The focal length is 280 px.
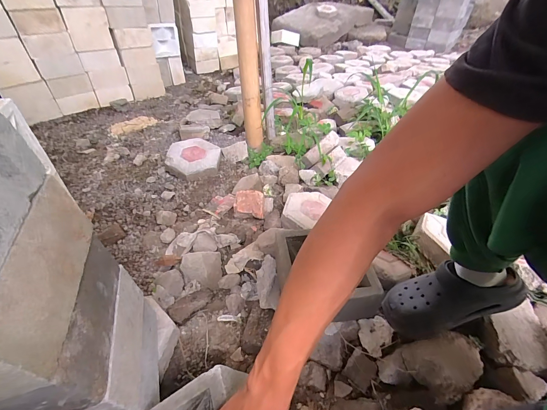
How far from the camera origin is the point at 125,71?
4.927 feet

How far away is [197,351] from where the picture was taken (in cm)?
59.4

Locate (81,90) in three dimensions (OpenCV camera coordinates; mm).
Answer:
(-982, -586, 1411)

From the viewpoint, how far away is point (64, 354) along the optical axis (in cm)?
27.6

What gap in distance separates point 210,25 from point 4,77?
1.374m

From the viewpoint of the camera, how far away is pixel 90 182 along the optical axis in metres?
1.006

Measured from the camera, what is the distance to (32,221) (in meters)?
0.271

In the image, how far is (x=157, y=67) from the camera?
1.637 metres

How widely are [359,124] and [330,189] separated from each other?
1.603 ft

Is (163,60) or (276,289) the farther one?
(163,60)

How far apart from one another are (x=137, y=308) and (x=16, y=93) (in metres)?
1.357

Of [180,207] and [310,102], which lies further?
[310,102]

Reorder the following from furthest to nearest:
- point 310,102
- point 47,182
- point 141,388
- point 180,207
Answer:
1. point 310,102
2. point 180,207
3. point 141,388
4. point 47,182

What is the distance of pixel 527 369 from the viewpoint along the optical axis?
50.9cm

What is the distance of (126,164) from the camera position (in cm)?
111.3

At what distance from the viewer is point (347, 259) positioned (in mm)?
256

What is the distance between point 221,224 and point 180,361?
394 mm

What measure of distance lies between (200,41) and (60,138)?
4.065ft

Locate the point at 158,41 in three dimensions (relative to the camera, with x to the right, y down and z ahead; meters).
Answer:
(-0.682, -0.965, 1.630)

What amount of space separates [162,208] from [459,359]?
2.844ft

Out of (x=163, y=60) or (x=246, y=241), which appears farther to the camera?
(x=163, y=60)

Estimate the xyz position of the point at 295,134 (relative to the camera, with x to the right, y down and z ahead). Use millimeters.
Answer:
(97, -311, 1223)

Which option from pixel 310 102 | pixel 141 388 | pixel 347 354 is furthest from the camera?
pixel 310 102
